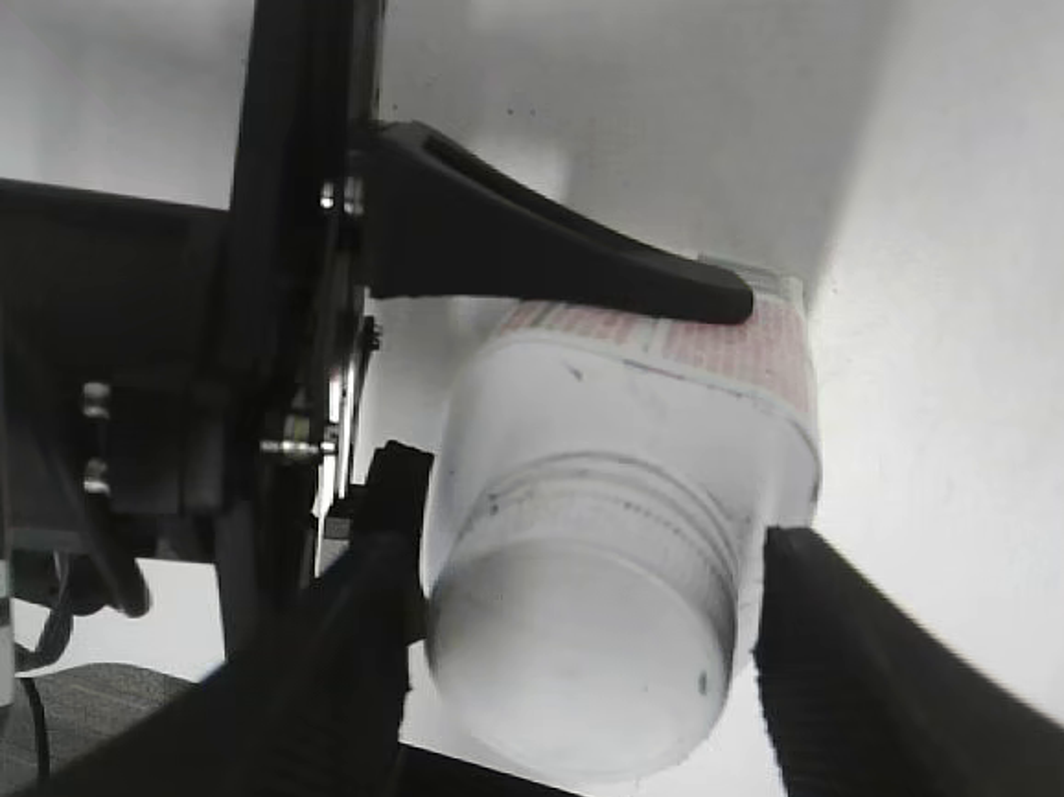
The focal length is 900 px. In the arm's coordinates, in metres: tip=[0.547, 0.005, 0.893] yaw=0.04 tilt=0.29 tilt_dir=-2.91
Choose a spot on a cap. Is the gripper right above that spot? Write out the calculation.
Cap: at (580, 645)
Where the gripper would land: (584, 597)
Gap right in the image ≈ 0.003 m
Gap up in the image ≈ 0.006 m (measured parallel to the ground, though from here the point appears below the landing spot)
Image right, in the arm's axes = (cos(yaw), sin(yaw)) = (cos(0.04), sin(0.04)) = (0.999, 0.040)
Image up, in the arm's axes = (-sin(yaw), cos(yaw)) = (-0.040, 0.999)
Move = gap right * image right + gap up * image up = 0.003 * (0.999, 0.040) + 0.006 * (-0.040, 0.999) = (0.003, 0.006) m
Goal = tip + move = (0.547, 0.005) + (0.003, 0.006) = (0.550, 0.011) m
Length of the move = sqrt(0.003^2 + 0.006^2) = 0.007 m
Lined up (within 0.02 m)? 0.007 < 0.02, so yes
